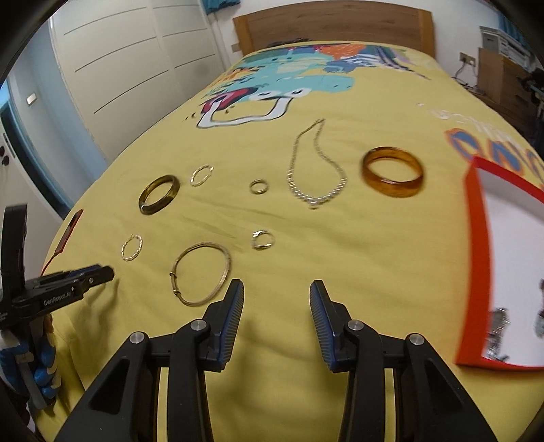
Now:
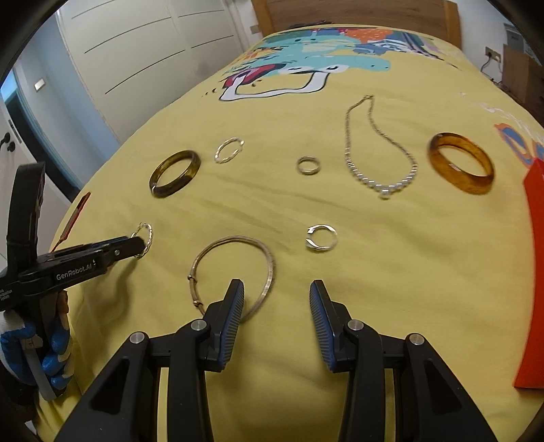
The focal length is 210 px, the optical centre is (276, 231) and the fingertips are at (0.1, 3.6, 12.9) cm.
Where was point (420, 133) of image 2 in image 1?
[357, 150]
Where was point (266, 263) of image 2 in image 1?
[224, 259]
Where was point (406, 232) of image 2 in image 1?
[327, 232]
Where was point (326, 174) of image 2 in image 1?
[271, 192]
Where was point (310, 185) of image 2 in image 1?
[259, 201]
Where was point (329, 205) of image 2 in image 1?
[271, 216]
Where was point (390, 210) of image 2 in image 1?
[316, 217]
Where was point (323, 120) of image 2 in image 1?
[276, 146]
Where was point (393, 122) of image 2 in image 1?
[335, 143]
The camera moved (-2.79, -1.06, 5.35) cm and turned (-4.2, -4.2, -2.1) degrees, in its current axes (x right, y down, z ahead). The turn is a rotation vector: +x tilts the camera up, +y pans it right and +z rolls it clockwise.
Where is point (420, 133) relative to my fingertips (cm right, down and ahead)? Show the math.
In image 1: (357, 150)
Lens distortion: too large to triangulate
Estimated depth: about 16.2 cm
Right of the camera: about 14.9 cm
Down from the camera: about -10.2 cm
From the fingertips = (right, down, depth) - fingertips = (14.9, -10.2, 16.2) - (0.1, 3.6, 12.9) = (14.8, -13.8, 3.3) cm
If I closed now, would that point be between the fingertips? no
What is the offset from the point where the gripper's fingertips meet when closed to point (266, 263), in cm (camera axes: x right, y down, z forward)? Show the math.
In image 1: (224, 259)
Lens distortion: too large to triangulate
Estimated depth: about 13.9 cm
Right of the camera = (x - centre x) * depth / focal length = (266 - 276) * 13.9 / 210 = -0.7 cm
Down from the camera = (y - centre y) * depth / focal length = (263 - 231) * 13.9 / 210 = 2.1 cm
From the fingertips = (right, down, depth) - fingertips = (-0.7, 2.1, 13.9) - (0.1, 3.6, 12.9) = (-0.8, -1.5, 1.0) cm
If I closed now, would that point be between the fingertips? maybe
